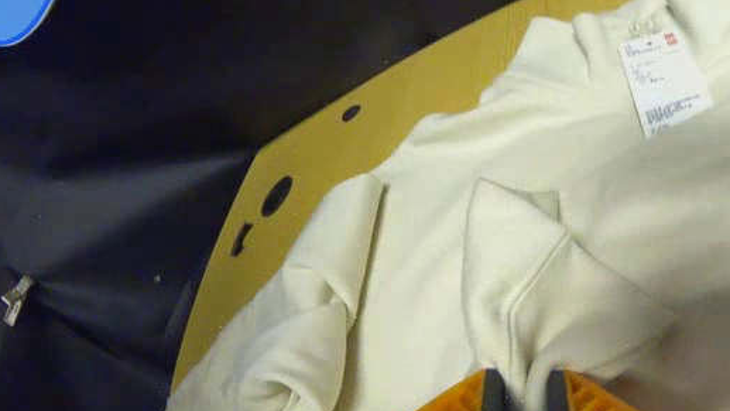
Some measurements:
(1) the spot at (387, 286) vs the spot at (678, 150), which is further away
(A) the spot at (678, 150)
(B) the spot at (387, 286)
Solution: (B) the spot at (387, 286)
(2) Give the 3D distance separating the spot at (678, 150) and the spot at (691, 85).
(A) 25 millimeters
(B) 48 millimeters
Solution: (B) 48 millimeters
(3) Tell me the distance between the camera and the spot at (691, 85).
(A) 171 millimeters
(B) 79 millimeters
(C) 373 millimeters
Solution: (A) 171 millimeters
